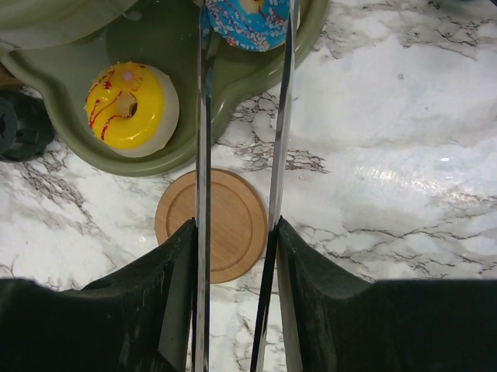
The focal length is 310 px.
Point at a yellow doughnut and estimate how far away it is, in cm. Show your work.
Location: (132, 108)
Endpoints: (93, 82), (171, 134)
Apparent size = sqrt((171 - 93)^2 + (134 - 82)^2) = 94 px
Actual size: about 6.7 cm
Depth = focal length * actual size / apparent size = 310 * 6.7 / 94 = 22.1 cm
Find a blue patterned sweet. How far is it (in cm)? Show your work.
Location: (252, 25)
Endpoints: (212, 25), (286, 25)
Apparent size = 286 - 212 = 74 px
Actual size: about 4.3 cm
Depth = focal length * actual size / apparent size = 310 * 4.3 / 74 = 18.0 cm
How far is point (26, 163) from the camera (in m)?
0.27
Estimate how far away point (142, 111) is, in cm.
21.2
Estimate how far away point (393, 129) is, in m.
0.21
